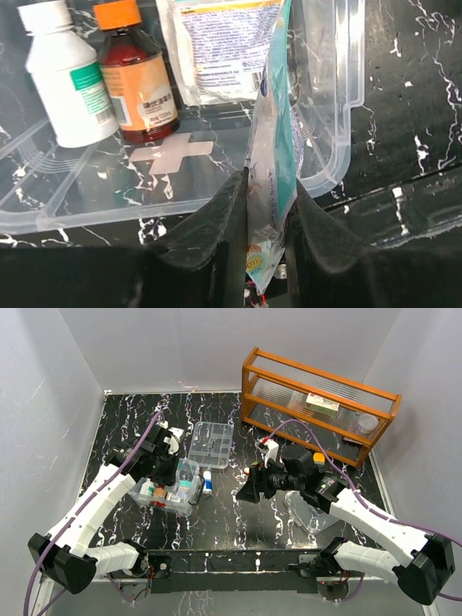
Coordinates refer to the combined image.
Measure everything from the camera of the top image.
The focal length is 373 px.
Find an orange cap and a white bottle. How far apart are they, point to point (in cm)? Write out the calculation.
Orange cap: at (117, 14), depth ≈ 24.2 cm
White bottle: at (65, 76), depth ≈ 24.8 cm
Gap across the image ≈ 5.5 cm
Depth gap = 24.8 − 24.2 = 0.6 cm
Straight-line distance = √(gap across the image² + depth gap²) = √(5.5² + 0.6²) = 5.5 cm
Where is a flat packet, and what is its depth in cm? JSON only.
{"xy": [222, 23], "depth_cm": 25.1}
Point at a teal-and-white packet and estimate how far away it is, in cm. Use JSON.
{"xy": [275, 122], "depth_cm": 14.3}
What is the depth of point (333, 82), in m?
0.189
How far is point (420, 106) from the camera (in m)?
0.329
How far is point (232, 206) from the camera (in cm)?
10.1
